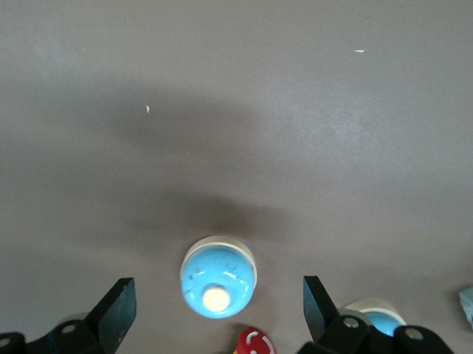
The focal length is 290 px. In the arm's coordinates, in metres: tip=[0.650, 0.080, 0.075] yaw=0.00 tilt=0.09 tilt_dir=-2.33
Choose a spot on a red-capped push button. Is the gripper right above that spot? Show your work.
Red-capped push button: at (253, 341)
Where the gripper would land: (229, 232)
Error right in the image ≈ 0.019 m
Error up in the image ≈ -0.095 m
Image right, in the arm's axes = (cos(yaw), sin(yaw)) = (cos(0.00), sin(0.00)) = (1.000, 0.000)
Image up, in the arm's axes = (-sin(yaw), cos(yaw)) = (0.000, 1.000)
Move = error right · image right + error up · image up = 0.019 · (1.000, 0.000) + (-0.095) · (0.000, 1.000) = (0.019, -0.095) m
New position = tip + move = (0.650, 0.080) + (0.019, -0.095) = (0.669, -0.015) m
Length of the move = √(0.019² + (-0.095)²) = 0.097 m
Lined up (within 0.02 m)? 0.097 ≥ 0.02, so no
